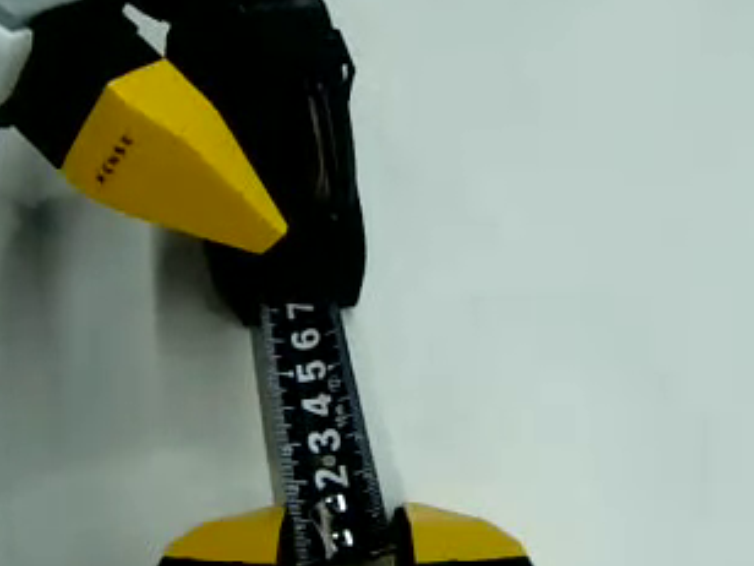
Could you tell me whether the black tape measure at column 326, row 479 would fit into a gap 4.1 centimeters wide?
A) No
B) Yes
B
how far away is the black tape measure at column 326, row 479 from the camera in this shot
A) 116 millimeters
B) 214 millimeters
A
